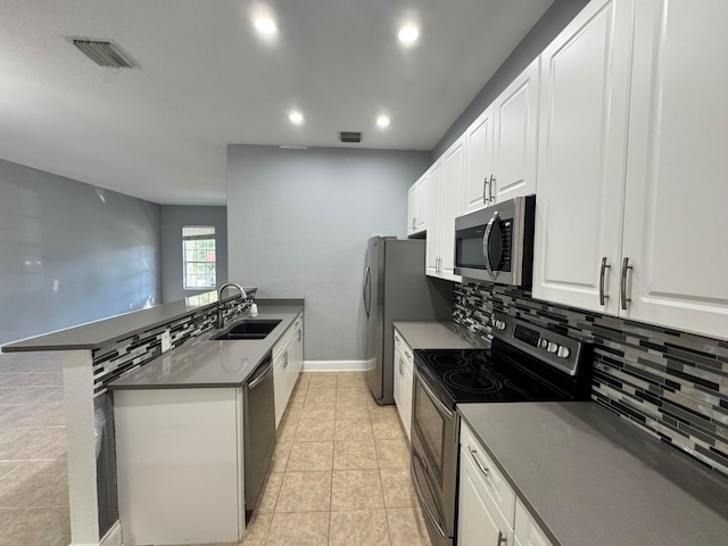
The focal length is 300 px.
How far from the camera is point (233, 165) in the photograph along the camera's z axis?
12.6 feet

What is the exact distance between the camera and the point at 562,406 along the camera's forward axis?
1.30m

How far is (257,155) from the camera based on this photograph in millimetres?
3826

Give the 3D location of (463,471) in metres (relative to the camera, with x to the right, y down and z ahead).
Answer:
(0.41, 0.82, 1.25)

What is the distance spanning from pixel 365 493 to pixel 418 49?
295 centimetres

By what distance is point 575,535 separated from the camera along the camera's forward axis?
70cm

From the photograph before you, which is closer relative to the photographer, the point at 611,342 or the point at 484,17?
the point at 611,342

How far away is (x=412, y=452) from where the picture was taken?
2.02 metres

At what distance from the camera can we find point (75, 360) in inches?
55.1

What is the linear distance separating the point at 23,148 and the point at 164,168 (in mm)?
1587

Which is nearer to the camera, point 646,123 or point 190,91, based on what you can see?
point 646,123

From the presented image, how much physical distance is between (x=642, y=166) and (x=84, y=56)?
128 inches

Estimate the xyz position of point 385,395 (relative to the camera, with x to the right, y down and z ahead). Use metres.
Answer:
(0.21, 1.23, 3.07)

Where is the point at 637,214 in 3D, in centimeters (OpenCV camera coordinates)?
(75, -16, 83)

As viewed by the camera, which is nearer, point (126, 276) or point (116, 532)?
point (116, 532)

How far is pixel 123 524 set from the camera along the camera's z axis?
1571mm

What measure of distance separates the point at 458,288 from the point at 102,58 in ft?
10.9

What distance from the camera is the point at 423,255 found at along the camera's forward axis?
2992 mm

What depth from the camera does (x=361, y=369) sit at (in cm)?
400

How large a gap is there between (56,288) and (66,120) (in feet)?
12.4

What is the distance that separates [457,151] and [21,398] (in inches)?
190

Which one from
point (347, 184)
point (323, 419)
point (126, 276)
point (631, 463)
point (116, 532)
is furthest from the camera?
point (126, 276)

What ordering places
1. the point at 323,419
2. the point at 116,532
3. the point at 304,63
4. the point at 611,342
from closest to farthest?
the point at 611,342 → the point at 116,532 → the point at 304,63 → the point at 323,419
